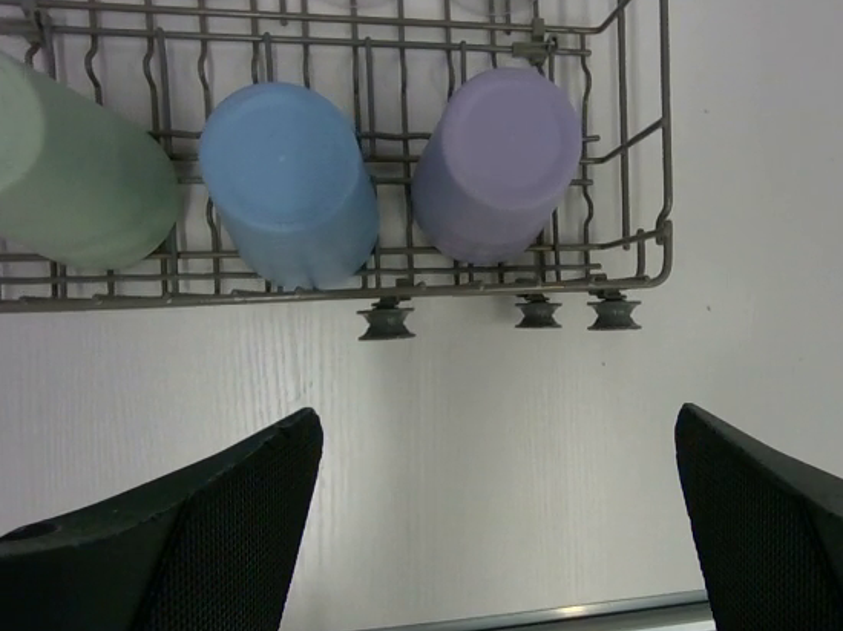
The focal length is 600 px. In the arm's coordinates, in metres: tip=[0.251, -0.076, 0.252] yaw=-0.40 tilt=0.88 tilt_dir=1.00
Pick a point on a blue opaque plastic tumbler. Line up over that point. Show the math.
Blue opaque plastic tumbler: at (287, 181)
Spot straight below the gripper: (422, 366)
Offset right in the image ≈ -0.062 m
Offset up in the image ≈ 0.080 m
Image right, in the arm's axes = (cos(yaw), sin(yaw)) = (cos(-0.40), sin(-0.40)) = (0.921, -0.389)
Image up, in the arm's axes = (-sin(yaw), cos(yaw)) = (0.389, 0.921)
Move = offset right * image right + offset up * image up = -0.062 * (0.921, -0.389) + 0.080 * (0.389, 0.921) = (-0.026, 0.098) m
Target = tip + move = (0.251, -0.076) + (-0.026, 0.098) = (0.225, 0.022) m
Distance to move = sqrt((-0.026)^2 + 0.098^2) = 0.101 m
Lined up to begin with (within 0.02 m)? 0.101 >= 0.02, so no
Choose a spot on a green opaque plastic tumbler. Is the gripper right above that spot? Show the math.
Green opaque plastic tumbler: at (89, 192)
Spot straight below the gripper: (422, 366)
Offset right in the image ≈ -0.149 m
Offset up in the image ≈ 0.082 m
Image right, in the arm's axes = (cos(yaw), sin(yaw)) = (cos(-0.40), sin(-0.40)) = (0.921, -0.389)
Image up, in the arm's axes = (-sin(yaw), cos(yaw)) = (0.389, 0.921)
Move = offset right * image right + offset up * image up = -0.149 * (0.921, -0.389) + 0.082 * (0.389, 0.921) = (-0.105, 0.133) m
Target = tip + move = (0.251, -0.076) + (-0.105, 0.133) = (0.146, 0.057) m
Distance to move = sqrt((-0.105)^2 + 0.133^2) = 0.169 m
Lined up (within 0.02 m)? 0.169 >= 0.02, so no
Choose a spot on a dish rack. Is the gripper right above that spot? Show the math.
Dish rack: at (158, 54)
Spot straight below the gripper: (422, 366)
Offset right in the image ≈ -0.153 m
Offset up in the image ≈ 0.184 m
Image right, in the arm's axes = (cos(yaw), sin(yaw)) = (cos(-0.40), sin(-0.40)) = (0.921, -0.389)
Image up, in the arm's axes = (-sin(yaw), cos(yaw)) = (0.389, 0.921)
Move = offset right * image right + offset up * image up = -0.153 * (0.921, -0.389) + 0.184 * (0.389, 0.921) = (-0.069, 0.229) m
Target = tip + move = (0.251, -0.076) + (-0.069, 0.229) = (0.182, 0.153) m
Distance to move = sqrt((-0.069)^2 + 0.229^2) = 0.239 m
Lined up (within 0.02 m)? 0.239 >= 0.02, so no
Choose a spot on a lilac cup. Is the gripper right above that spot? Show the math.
Lilac cup: at (495, 172)
Spot straight below the gripper: (422, 366)
Offset right in the image ≈ 0.020 m
Offset up in the image ≈ 0.088 m
Image right, in the arm's axes = (cos(yaw), sin(yaw)) = (cos(-0.40), sin(-0.40)) = (0.921, -0.389)
Image up, in the arm's axes = (-sin(yaw), cos(yaw)) = (0.389, 0.921)
Move = offset right * image right + offset up * image up = 0.020 * (0.921, -0.389) + 0.088 * (0.389, 0.921) = (0.053, 0.073) m
Target = tip + move = (0.251, -0.076) + (0.053, 0.073) = (0.304, -0.003) m
Distance to move = sqrt(0.053^2 + 0.073^2) = 0.090 m
Lined up (within 0.02 m)? 0.090 >= 0.02, so no
